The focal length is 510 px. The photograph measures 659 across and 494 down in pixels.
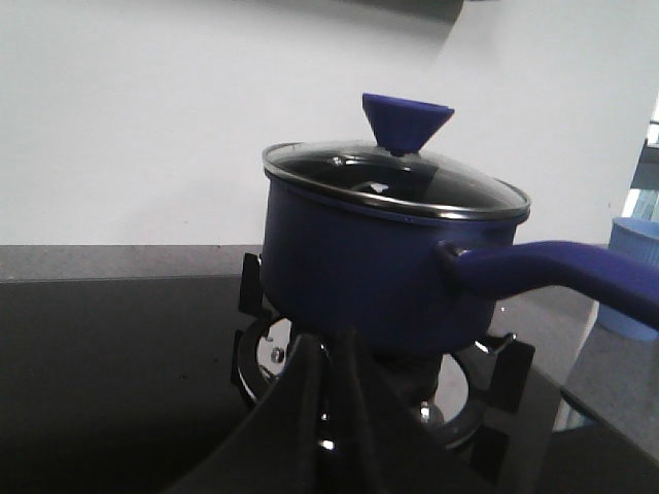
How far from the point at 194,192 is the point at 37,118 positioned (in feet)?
0.512

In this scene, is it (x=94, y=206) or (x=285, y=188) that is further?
(x=94, y=206)

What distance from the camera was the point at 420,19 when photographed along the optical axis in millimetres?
578

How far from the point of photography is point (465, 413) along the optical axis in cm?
33.2

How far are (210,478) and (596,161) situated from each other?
0.815 meters

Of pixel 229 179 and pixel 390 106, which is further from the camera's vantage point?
pixel 229 179

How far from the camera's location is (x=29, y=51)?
446 millimetres

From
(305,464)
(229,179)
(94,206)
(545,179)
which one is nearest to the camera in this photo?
(305,464)

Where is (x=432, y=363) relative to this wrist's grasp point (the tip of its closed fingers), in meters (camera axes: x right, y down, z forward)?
(0.068, 0.058, 0.220)

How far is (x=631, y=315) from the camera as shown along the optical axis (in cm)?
17.9

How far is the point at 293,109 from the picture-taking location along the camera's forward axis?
1.818ft

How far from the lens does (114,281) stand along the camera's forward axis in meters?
0.457

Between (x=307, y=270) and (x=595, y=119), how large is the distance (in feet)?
2.004

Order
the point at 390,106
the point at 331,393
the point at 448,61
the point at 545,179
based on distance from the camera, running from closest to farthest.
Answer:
1. the point at 331,393
2. the point at 390,106
3. the point at 448,61
4. the point at 545,179

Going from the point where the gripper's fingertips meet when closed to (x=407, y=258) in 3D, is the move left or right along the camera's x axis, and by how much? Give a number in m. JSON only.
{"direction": "right", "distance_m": 0.041}

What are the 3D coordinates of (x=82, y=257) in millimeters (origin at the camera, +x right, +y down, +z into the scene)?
(-239, 30, 495)

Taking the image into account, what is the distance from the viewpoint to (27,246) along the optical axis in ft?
1.644

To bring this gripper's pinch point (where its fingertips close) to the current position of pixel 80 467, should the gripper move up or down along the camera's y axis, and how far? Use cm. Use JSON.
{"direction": "down", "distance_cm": 9.0}

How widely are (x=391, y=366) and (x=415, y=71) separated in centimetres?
39.2

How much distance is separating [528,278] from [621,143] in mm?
658

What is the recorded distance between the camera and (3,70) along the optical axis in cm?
44.4

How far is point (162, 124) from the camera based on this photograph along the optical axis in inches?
19.99

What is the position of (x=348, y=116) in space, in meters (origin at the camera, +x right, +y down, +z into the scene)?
(0.021, -0.126, 0.582)

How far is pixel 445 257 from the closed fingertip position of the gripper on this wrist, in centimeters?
16.1

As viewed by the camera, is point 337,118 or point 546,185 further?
point 546,185

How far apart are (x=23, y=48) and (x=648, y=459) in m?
0.572

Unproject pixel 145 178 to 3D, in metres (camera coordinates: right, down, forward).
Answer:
(-0.188, -0.049, 0.519)
